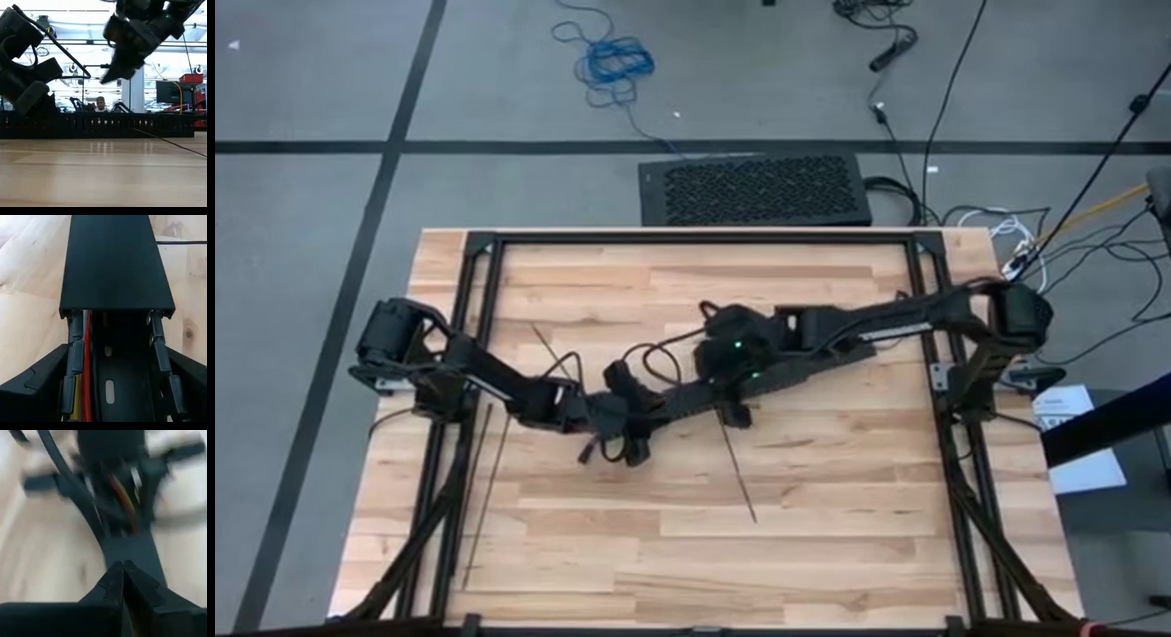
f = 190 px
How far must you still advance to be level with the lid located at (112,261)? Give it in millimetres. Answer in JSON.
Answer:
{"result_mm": 10}
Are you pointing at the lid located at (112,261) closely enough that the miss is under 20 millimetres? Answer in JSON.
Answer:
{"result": false}
